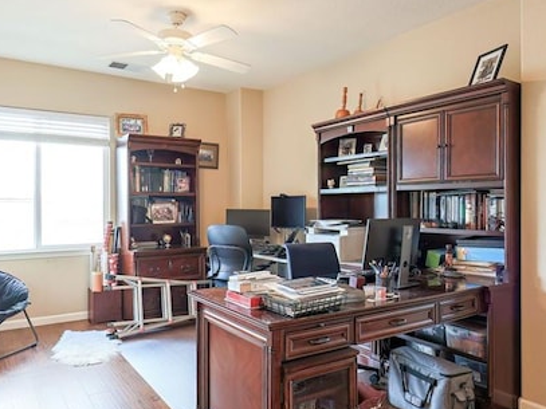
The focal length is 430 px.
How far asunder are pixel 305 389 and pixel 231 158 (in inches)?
161

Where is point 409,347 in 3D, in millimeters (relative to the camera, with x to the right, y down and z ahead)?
(895, 948, 2929)

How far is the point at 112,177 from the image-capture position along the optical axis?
4.93 metres

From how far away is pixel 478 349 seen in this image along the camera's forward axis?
2772 mm

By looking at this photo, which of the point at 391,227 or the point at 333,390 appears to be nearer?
the point at 333,390

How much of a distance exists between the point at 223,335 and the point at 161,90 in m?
3.89

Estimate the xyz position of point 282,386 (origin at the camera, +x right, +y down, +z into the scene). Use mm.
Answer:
(36, 776, 1843)

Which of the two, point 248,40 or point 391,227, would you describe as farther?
point 248,40

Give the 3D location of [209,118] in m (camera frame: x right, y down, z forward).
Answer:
(-0.84, -1.13, 5.65)

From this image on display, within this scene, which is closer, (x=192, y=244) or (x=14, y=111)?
(x=14, y=111)

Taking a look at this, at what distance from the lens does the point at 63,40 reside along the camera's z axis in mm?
3813

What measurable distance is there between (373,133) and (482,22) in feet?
3.94

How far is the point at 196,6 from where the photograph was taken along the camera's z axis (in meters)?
3.21

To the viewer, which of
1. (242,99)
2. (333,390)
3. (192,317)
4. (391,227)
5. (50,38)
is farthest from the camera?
(242,99)

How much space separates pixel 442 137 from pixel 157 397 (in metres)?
2.67

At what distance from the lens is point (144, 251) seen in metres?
4.58

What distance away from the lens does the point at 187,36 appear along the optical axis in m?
3.10

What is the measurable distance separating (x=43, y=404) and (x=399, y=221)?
8.40ft

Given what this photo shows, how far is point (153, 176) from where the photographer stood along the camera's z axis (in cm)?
503

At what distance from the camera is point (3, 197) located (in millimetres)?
4333

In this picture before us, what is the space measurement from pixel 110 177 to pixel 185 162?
908 mm

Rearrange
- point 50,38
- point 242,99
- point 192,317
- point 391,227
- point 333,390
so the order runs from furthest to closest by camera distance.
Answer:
point 242,99 → point 192,317 → point 50,38 → point 391,227 → point 333,390

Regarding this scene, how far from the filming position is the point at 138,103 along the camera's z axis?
200 inches
